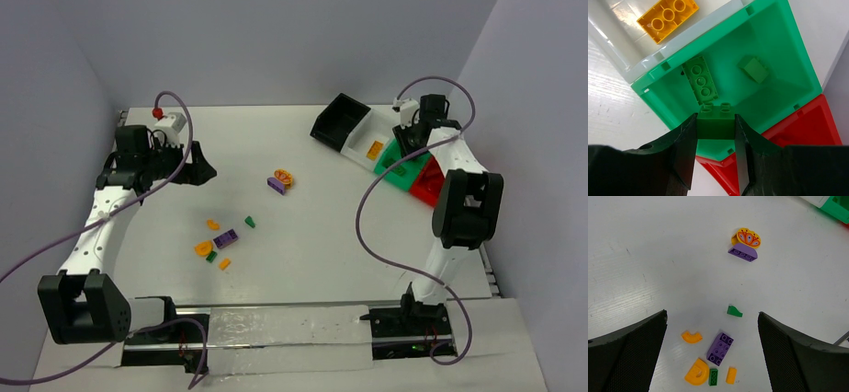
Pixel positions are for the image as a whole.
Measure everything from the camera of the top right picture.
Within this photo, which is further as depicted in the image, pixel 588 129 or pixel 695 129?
pixel 588 129

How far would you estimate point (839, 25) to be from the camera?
24.2 cm

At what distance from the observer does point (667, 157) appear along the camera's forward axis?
6.4 cm

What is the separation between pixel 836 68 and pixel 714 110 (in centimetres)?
24.8

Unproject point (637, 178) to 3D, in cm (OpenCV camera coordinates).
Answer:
(-2.6, 2.5, 4.8)

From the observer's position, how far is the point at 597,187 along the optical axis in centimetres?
3.4

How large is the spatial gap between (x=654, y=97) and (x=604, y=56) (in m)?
0.09

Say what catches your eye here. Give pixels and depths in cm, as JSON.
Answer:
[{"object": "dark green two-by-two lego", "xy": [715, 123], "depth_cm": 13.8}, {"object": "green container", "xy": [775, 49], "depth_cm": 19.3}, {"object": "white container", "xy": [612, 45], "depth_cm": 15.8}, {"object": "green plate", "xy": [722, 73], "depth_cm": 22.9}, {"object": "yellow brick", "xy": [667, 18], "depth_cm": 18.0}, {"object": "red container", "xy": [808, 123], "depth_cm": 24.1}]

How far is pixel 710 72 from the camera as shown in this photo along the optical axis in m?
0.23

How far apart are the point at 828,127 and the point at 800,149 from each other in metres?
0.20

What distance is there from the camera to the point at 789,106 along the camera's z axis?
17.7cm

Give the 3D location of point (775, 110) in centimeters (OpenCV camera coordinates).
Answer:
(6.2, 1.5, 18.5)

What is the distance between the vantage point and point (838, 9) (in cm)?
23.4

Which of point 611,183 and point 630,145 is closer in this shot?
point 611,183

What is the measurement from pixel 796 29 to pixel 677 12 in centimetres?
12.8

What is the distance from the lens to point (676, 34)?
195 millimetres

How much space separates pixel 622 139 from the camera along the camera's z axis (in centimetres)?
23.4

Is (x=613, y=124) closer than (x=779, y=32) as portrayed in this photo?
No
